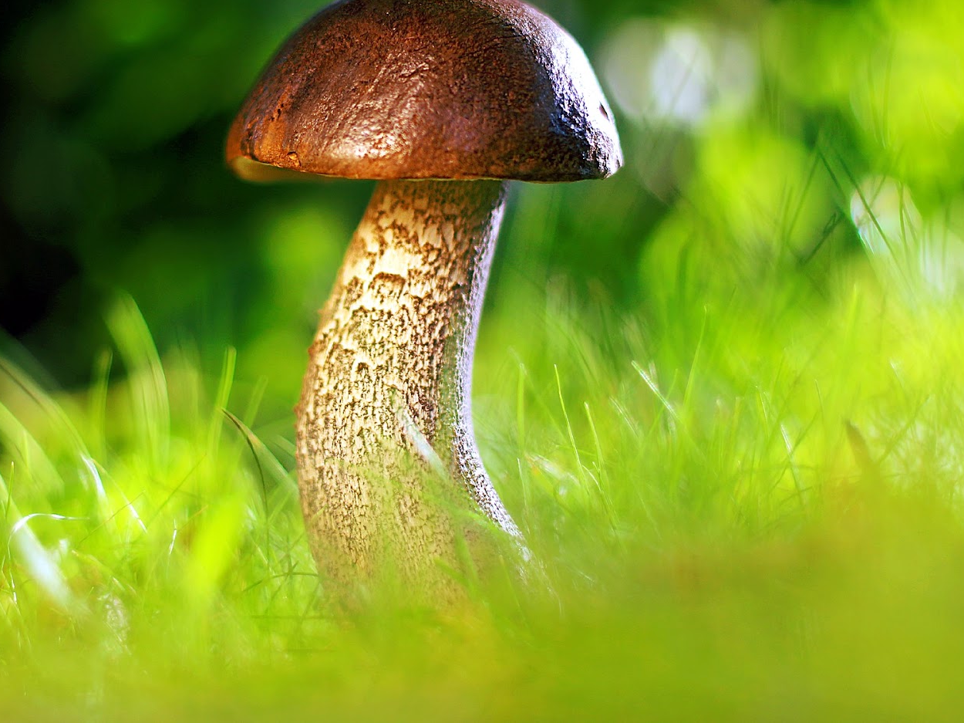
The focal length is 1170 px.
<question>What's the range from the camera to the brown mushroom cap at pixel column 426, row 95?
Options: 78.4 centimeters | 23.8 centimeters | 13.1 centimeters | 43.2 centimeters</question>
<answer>23.8 centimeters</answer>
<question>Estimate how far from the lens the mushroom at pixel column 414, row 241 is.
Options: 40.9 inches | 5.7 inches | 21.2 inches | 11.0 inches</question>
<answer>11.0 inches</answer>
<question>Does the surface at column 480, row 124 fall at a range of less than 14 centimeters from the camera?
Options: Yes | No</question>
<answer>No</answer>
